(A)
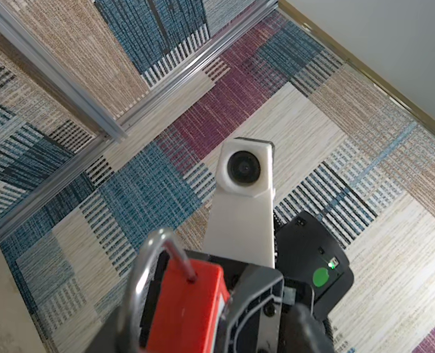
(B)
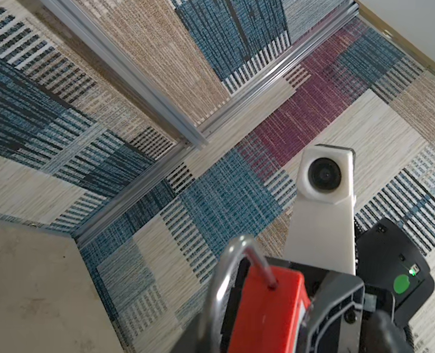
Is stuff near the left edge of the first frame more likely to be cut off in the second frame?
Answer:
No.
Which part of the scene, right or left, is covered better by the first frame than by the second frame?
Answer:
Right.
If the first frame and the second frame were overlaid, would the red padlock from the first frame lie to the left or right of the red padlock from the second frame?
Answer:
Left.
